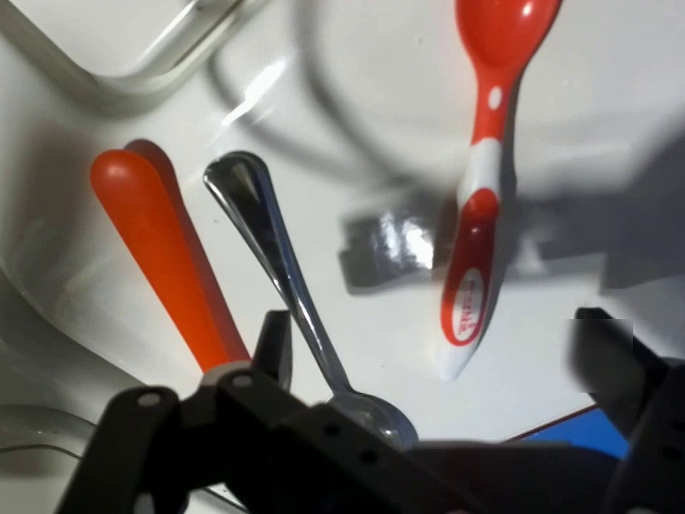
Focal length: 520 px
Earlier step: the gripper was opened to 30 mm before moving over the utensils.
**Question:** From where the camera sits, does the spot at pixel 623,143 lie nearer than the point at 168,260? Reply YES or NO.
**Answer:** YES

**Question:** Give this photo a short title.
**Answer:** Gripper above utensils on white

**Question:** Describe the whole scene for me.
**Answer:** A dark gripper reaches in from the bottom of the view over a glossy white surface with a few utensils on it. There is a shiny metal spoon, a red-and-white spoon and something with a plain orange handle. Part of a clear-looking item shows in the top left corner, and a bit of blue shows at the lower right.

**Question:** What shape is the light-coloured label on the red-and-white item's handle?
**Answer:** The label is a long oval.

**Question:** Please tell me the depth of the red-and-white spoon at 481,171 as seen from the camera. Tell me briefly.
**Answer:** Around 16.5cm.

**Question:** Depth of the spot at pixel 547,176 from the viewer? Tell me briefly.
**Answer:** Approximately 16.8cm.

**Question:** Checking: how far is the steel spoon at 298,300 from my camera right now? Tell me briefly.
**Answer:** The depth is 20.3cm.

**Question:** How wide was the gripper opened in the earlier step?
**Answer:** It was opened to 30 mm.

